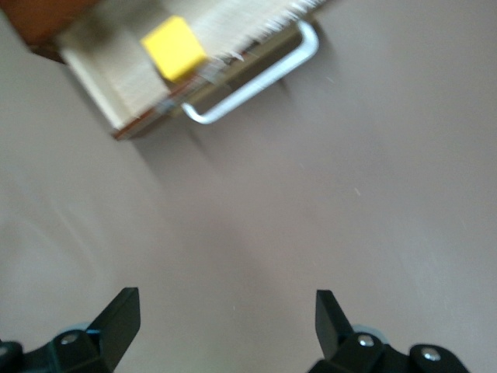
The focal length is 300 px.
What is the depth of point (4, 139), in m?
0.528
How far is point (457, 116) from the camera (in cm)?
48.1
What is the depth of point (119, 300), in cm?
13.4
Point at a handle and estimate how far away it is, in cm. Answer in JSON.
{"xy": [307, 48], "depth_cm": 33.2}
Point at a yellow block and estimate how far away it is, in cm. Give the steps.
Location: (172, 44)
Endpoints: (158, 25), (189, 71)
Span in the image = √((189 − 158)² + (71 − 25)²) = 55 px
Physical span ≈ 5.6 cm
Depth = focal length × physical span ÷ span in the image = 300 × 5.6 ÷ 55 = 30.5 cm
